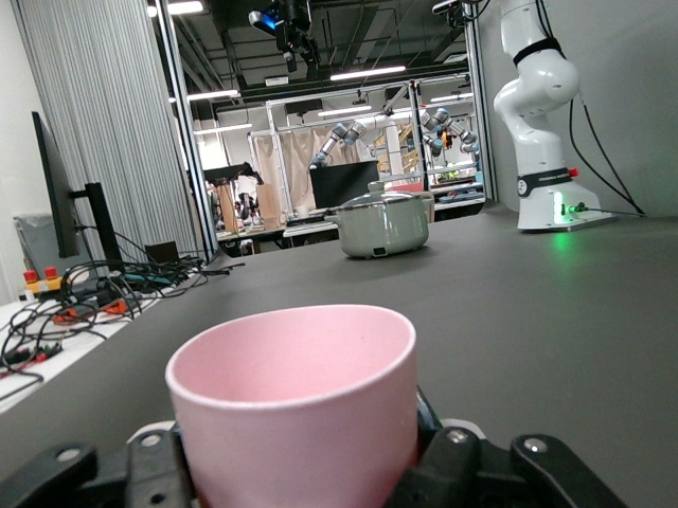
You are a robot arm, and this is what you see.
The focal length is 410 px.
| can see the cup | Yep |
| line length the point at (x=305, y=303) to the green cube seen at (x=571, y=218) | Not in the image |
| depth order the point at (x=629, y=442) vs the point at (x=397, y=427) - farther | The point at (x=629, y=442) |
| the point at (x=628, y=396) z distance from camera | 0.294 metres |
